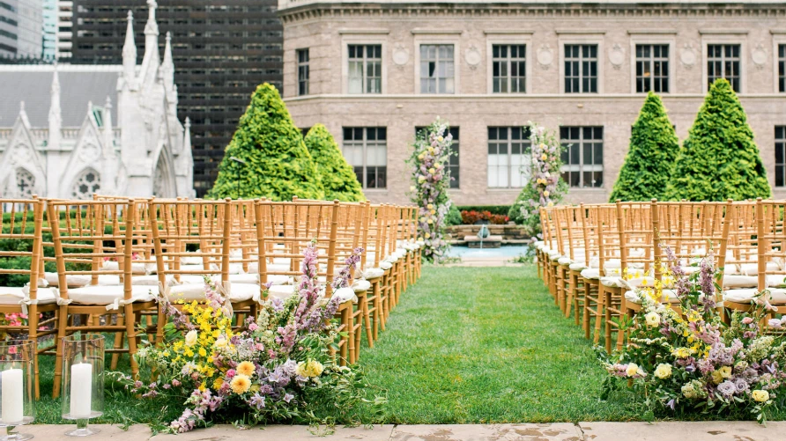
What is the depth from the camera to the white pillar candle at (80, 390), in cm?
425.4
